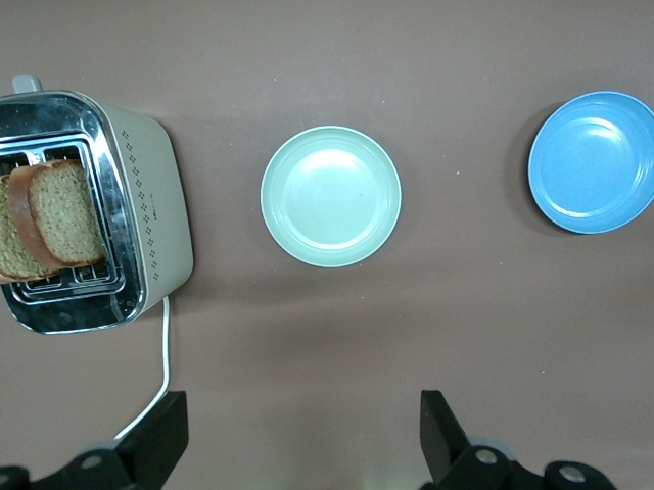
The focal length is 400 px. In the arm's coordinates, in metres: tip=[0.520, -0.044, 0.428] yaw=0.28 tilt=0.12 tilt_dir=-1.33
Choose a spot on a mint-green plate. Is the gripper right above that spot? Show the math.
Mint-green plate: pixel (330, 186)
Spot straight below the gripper: (324, 232)
Gap right in the image ≈ 0.010 m
Gap up in the image ≈ 0.067 m
Image right, in the arm's axes = (cos(yaw), sin(yaw)) = (cos(0.28), sin(0.28)) = (0.961, 0.276)
Image up, in the arm's axes = (-sin(yaw), cos(yaw)) = (-0.276, 0.961)
Move = gap right × image right + gap up × image up = 0.010 × (0.961, 0.276) + 0.067 × (-0.276, 0.961) = (-0.009, 0.067) m
New position = tip + move = (0.520, -0.044) + (-0.009, 0.067) = (0.511, 0.023) m
Distance to move = √((-0.009)² + 0.067²) = 0.068 m
Lined up (within 0.02 m)? 0.068 ≥ 0.02, so no
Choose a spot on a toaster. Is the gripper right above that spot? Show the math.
Toaster: pixel (124, 148)
Spot straight below the gripper: (324, 232)
Gap right in the image ≈ -0.206 m
Gap up in the image ≈ 0.119 m
Image right, in the arm's axes = (cos(yaw), sin(yaw)) = (cos(0.28), sin(0.28)) = (0.961, 0.276)
Image up, in the arm's axes = (-sin(yaw), cos(yaw)) = (-0.276, 0.961)
Move = gap right × image right + gap up × image up = -0.206 × (0.961, 0.276) + 0.119 × (-0.276, 0.961) = (-0.231, 0.058) m
New position = tip + move = (0.520, -0.044) + (-0.231, 0.058) = (0.289, 0.014) m
Distance to move = √((-0.231)² + 0.058²) = 0.238 m
Lined up (within 0.02 m)? 0.238 ≥ 0.02, so no
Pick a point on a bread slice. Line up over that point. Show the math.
Bread slice: pixel (53, 211)
Spot straight below the gripper: (324, 232)
Gap right in the image ≈ -0.253 m
Gap up in the image ≈ 0.058 m
Image right, in the arm's axes = (cos(yaw), sin(yaw)) = (cos(0.28), sin(0.28)) = (0.961, 0.276)
Image up, in the arm's axes = (-sin(yaw), cos(yaw)) = (-0.276, 0.961)
Move = gap right × image right + gap up × image up = -0.253 × (0.961, 0.276) + 0.058 × (-0.276, 0.961) = (-0.259, -0.014) m
New position = tip + move = (0.520, -0.044) + (-0.259, -0.014) = (0.261, -0.058) m
Distance to move = √((-0.259)² + (-0.014)²) = 0.259 m
Lined up to begin with (within 0.02 m)? 0.259 ≥ 0.02, so no
